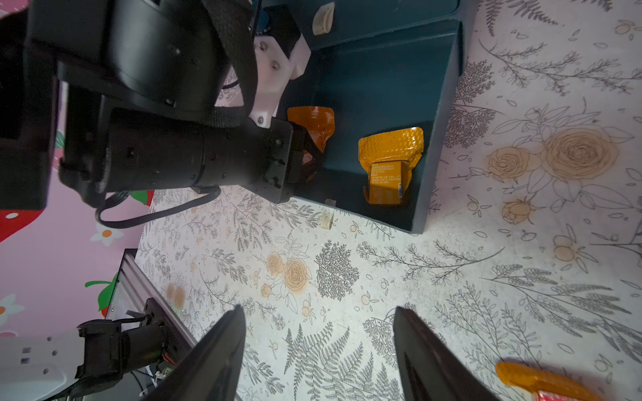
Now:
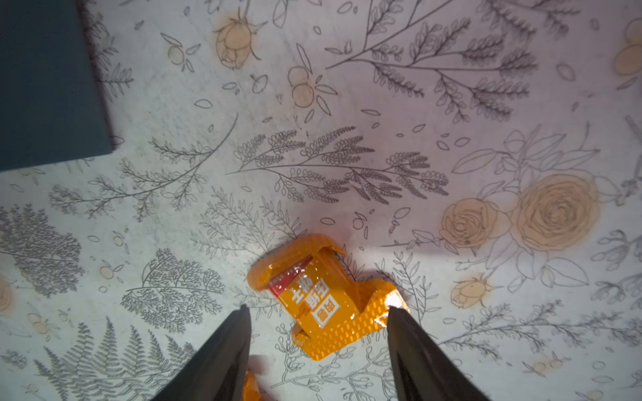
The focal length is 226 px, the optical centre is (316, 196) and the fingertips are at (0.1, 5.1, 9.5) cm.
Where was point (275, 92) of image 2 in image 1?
[539, 244]
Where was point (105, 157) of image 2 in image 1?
[401, 239]
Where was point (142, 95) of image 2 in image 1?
[441, 218]
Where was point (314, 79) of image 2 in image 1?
[577, 247]
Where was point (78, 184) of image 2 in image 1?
[378, 246]
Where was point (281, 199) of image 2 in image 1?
[522, 312]
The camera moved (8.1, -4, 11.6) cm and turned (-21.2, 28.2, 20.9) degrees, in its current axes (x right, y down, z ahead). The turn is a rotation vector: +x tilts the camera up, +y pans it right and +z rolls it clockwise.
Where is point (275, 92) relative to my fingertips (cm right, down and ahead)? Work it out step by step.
Match in image 1: (539, 244)
Lens distortion: small
Without the rotation = (539, 244) rotated by (21.2, -28.2, -20.9) degrees = (377, 111)
Disparity in x = 377 − 275 = 102 px
Pixels from centre = 377 − 316 = 61 px
Depth = (focal length × move right − pixels from centre × move ahead) / disparity = (226 × 8.1 − 61 × 11.6) / 102 = (1830.6 − 707.6) / 102 = 1123 / 102 = 11.0 cm
Right of the camera ≈ -2.0 cm
Down from the camera ≈ -4.7 cm
Offset = (right, down, depth) − fingertips = (-2.0, -4.7, 11.0) − (0.1, 5.1, 9.5) = (-2.1, -9.8, 1.5) cm
Between the fingers? no
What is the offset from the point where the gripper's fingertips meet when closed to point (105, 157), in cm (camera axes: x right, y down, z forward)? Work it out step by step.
Match in image 1: (401, 239)
Lens distortion: small
Without the rotation = (401, 239) rotated by (21.2, -28.2, -20.9) degrees = (281, 143)
Disparity in x = 281 − 105 = 176 px
Pixels from centre = 281 − 316 = -35 px
Depth = (focal length × move right − pixels from centre × move ahead) / disparity = (226 × 8.1 − (-35) × 11.6) / 176 = (1830.6 − (-406)) / 176 = 2236.6 / 176 = 12.7 cm
Right of the camera ≈ -11.9 cm
Down from the camera ≈ -2.0 cm
Offset = (right, down, depth) − fingertips = (-11.9, -2.0, 12.7) − (0.1, 5.1, 9.5) = (-12.0, -7.1, 3.2) cm
Between the fingers? no
